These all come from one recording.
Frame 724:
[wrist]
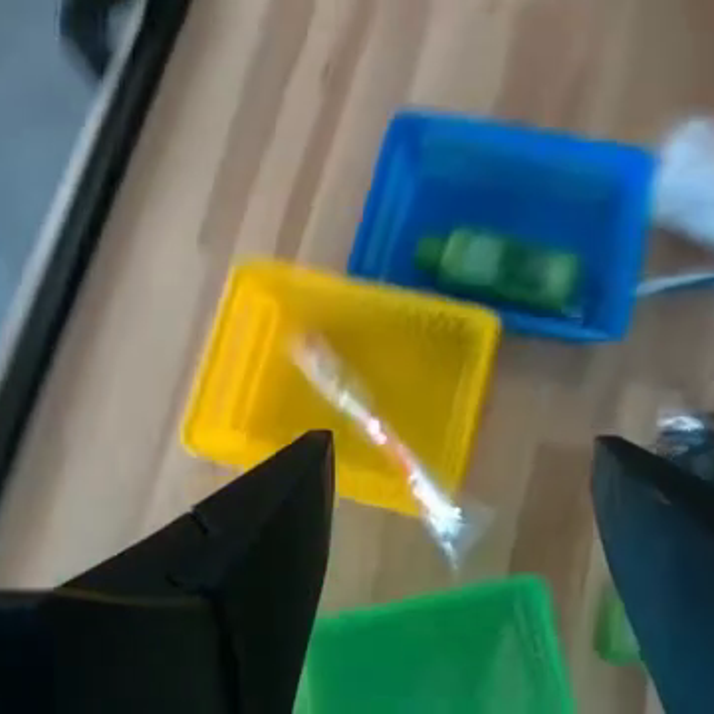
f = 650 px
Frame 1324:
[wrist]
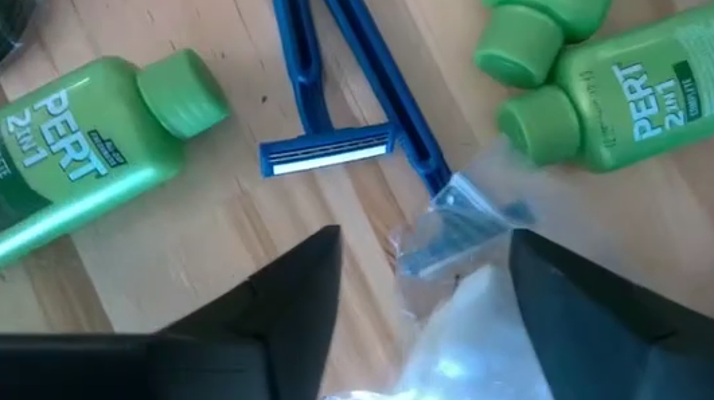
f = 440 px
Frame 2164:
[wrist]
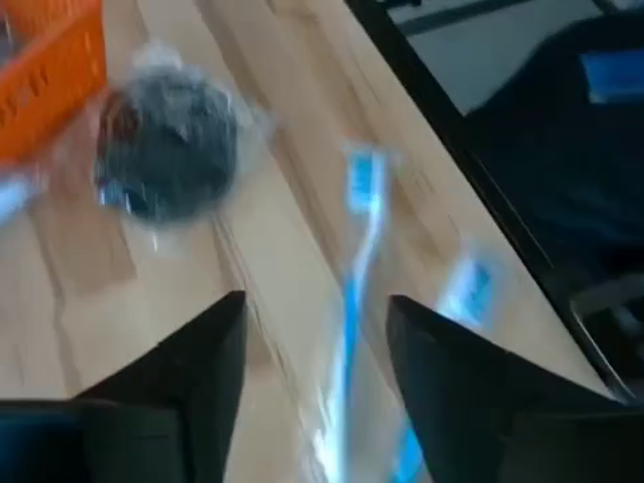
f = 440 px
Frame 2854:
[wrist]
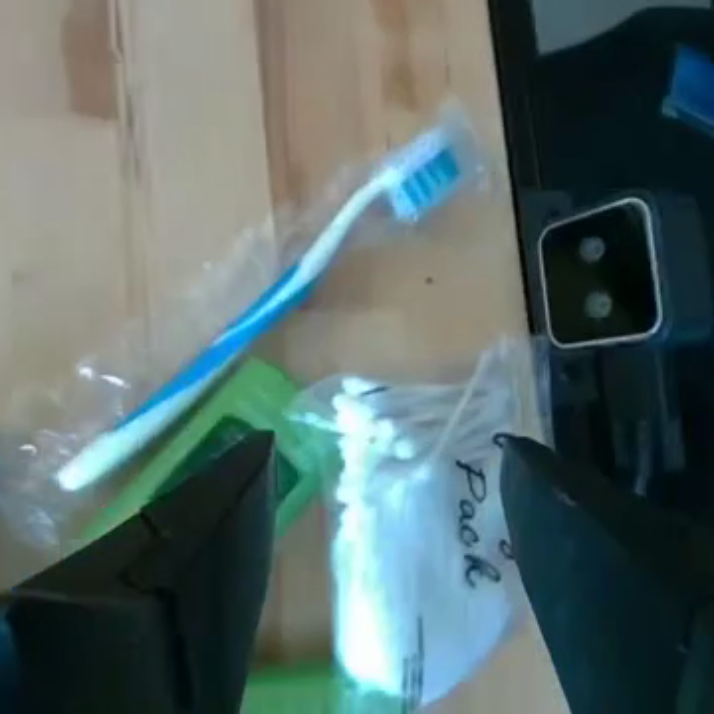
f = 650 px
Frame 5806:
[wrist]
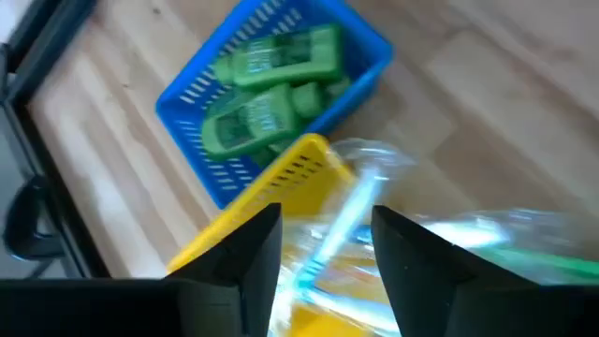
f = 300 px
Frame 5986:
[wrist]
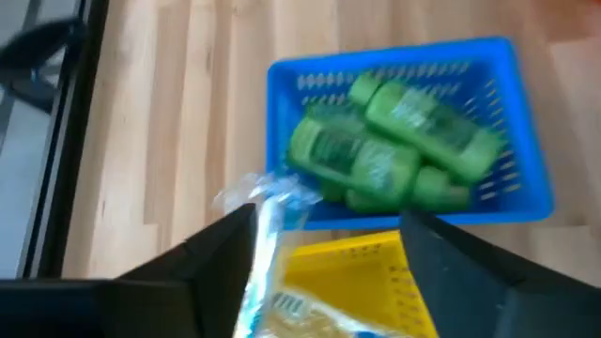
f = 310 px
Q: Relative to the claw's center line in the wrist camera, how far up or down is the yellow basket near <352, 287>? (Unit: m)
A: Just 0.085 metres down.
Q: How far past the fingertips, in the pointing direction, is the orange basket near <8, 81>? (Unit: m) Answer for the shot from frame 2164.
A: About 0.105 metres.
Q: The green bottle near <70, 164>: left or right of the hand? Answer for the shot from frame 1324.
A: Left, I think.
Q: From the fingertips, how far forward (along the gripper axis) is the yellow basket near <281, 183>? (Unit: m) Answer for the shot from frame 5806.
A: 0.094 metres forward.
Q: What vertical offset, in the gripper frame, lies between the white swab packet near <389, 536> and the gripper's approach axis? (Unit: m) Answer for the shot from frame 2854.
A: The white swab packet near <389, 536> is 0.041 metres down.
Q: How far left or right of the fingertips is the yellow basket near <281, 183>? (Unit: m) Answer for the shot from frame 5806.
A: I'd say 0.024 metres to the left.
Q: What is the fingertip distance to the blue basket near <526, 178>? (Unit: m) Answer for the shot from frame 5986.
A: 0.121 metres, roughly.
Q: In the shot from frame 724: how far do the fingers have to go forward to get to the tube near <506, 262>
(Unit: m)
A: Approx. 0.287 metres.
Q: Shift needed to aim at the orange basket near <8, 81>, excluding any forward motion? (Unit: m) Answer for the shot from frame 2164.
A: The move is 0.129 metres to the left and 0.059 metres up.
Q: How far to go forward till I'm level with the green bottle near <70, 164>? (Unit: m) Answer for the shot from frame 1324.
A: Around 0.014 metres forward.
